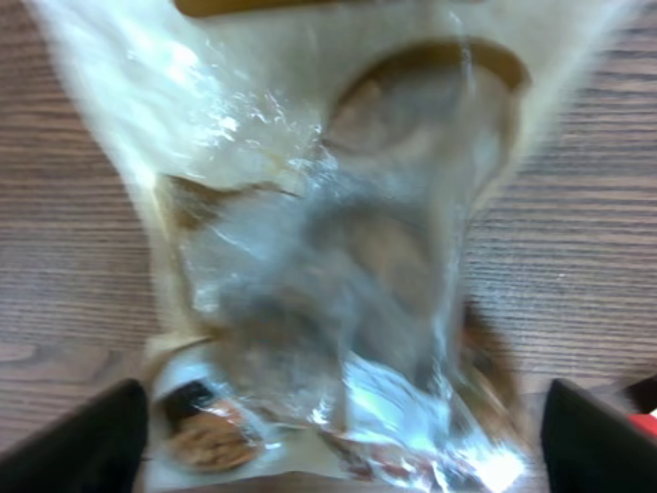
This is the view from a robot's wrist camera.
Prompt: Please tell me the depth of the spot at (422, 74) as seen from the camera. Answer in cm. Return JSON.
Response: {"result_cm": 12.9}

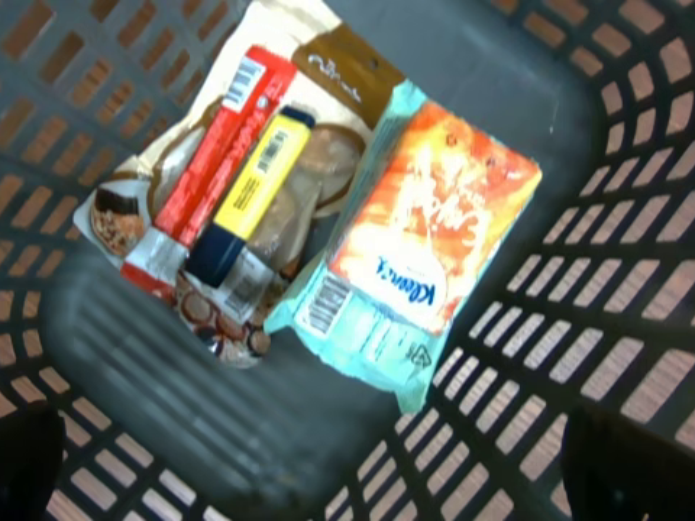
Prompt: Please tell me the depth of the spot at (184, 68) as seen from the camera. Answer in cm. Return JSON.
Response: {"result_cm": 27.1}

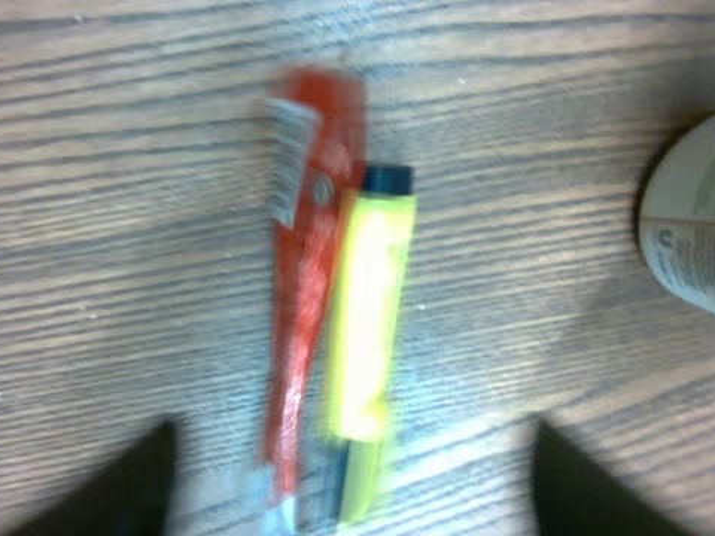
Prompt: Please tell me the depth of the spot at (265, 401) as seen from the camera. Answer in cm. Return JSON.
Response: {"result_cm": 16.9}

